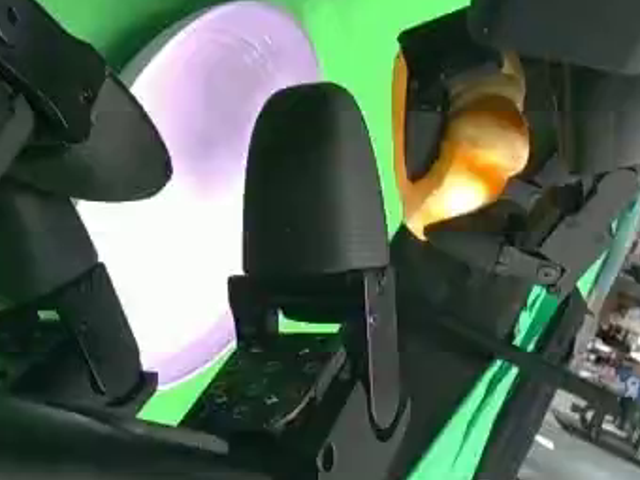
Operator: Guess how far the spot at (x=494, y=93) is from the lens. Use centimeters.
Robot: 27.4 cm.
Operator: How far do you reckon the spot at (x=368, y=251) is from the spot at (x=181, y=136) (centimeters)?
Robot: 24.4 cm.
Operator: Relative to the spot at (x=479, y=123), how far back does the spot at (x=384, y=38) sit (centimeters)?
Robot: 22.6 cm.
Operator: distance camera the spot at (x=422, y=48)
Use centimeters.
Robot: 28.0 cm.
